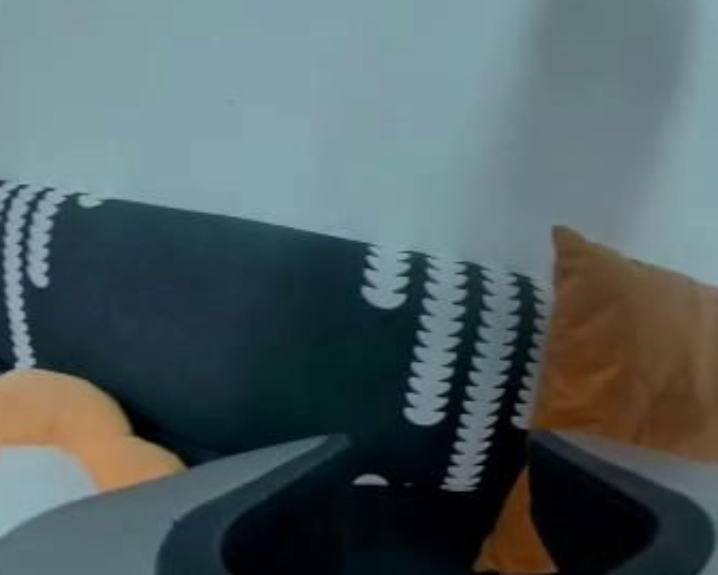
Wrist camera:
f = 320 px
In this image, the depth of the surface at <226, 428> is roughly 38.4cm.
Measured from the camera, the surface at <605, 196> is 30.9cm away.
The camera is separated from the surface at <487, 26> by 25.7cm.
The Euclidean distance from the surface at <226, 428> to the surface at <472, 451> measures 29.9cm.
